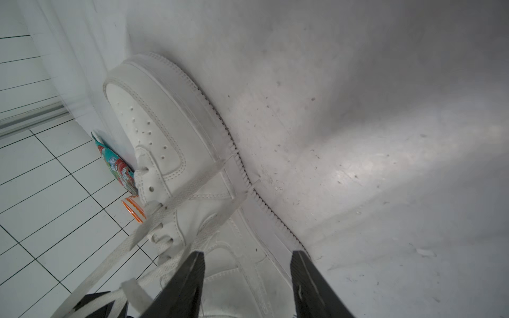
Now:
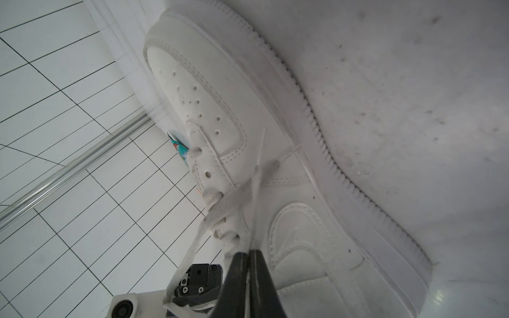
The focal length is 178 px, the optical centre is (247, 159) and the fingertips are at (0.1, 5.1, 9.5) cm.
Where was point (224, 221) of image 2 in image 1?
[161, 227]
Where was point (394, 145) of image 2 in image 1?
[296, 169]
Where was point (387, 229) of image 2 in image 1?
[284, 234]
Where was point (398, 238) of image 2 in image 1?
[290, 241]
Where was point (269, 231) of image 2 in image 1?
[197, 234]
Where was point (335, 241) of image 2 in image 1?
[246, 242]
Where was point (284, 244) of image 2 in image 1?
[208, 243]
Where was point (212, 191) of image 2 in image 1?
[153, 203]
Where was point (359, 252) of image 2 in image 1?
[263, 251]
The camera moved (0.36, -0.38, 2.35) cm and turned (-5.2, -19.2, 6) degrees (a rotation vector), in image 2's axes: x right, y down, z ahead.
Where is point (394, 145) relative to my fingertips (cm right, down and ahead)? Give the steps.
In image 1: (296, 169)
Lens distortion: small
With the camera's turn undone = (296, 169) rotated by (5.2, 19.2, -6) degrees = (370, 143)
Disparity in x = 370 - 394 = -24 px
Pixels from centre = 370 - 247 = 123 px
Depth = (focal length · move right - pixels from centre · move ahead) / disparity = (178 · 0.36 - 123 · 2.35) / (-24) = (64.08 - 289.05) / (-24) = -224.97 / (-24) = 9.4 cm
Right of the camera = (x - centre x) · depth / focal length = (394 - 247) · 9.4 / 178 = 7.8 cm
Down from the camera = (y - centre y) · depth / focal length = (145 - 159) · 9.4 / 178 = -0.7 cm
From the fingertips = (right, down, depth) - fingertips = (7.8, -0.7, 9.4) - (0.1, 5.1, 9.5) = (7.7, -5.8, -0.1) cm
Between the fingers? no
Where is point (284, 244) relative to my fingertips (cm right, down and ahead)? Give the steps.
In image 1: (208, 243)
Lens distortion: small
With the camera's turn undone = (208, 243) rotated by (5.2, 19.2, -6) degrees = (276, 224)
Disparity in y = 224 - 244 = -20 px
Pixels from centre = 224 - 159 = 65 px
Depth = (focal length · move down - pixels from centre · move ahead) / disparity = (178 · (-0.38) - 65 · 2.35) / (-20) = (-67.64 - 152.75) / (-20) = -220.39 / (-20) = 11.0 cm
Right of the camera ≈ 2.3 cm
Down from the camera ≈ 5.0 cm
From the fingertips = (right, down, depth) - fingertips = (2.3, 5.0, 11.0) - (0.1, 5.1, 9.5) = (2.2, -0.1, 1.5) cm
Between the fingers? maybe
